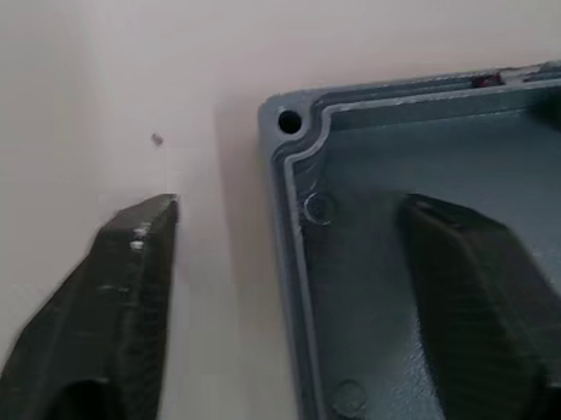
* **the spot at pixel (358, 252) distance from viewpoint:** 10 cm
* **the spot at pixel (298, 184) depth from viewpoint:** 9 cm
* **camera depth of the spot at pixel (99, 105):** 11 cm
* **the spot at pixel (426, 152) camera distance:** 10 cm
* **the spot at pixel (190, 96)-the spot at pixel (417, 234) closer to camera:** the spot at pixel (417, 234)
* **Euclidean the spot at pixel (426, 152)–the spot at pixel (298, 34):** 4 cm
